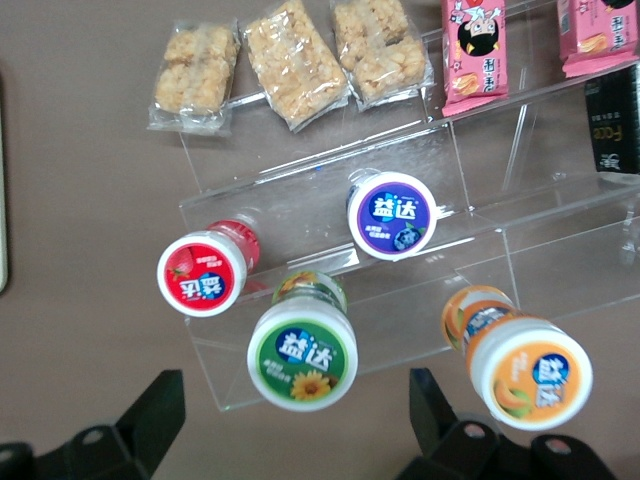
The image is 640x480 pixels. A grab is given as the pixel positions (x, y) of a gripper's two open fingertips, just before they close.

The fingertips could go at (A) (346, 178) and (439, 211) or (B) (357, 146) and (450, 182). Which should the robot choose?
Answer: A

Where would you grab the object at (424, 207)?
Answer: [[394, 156], [398, 266]]

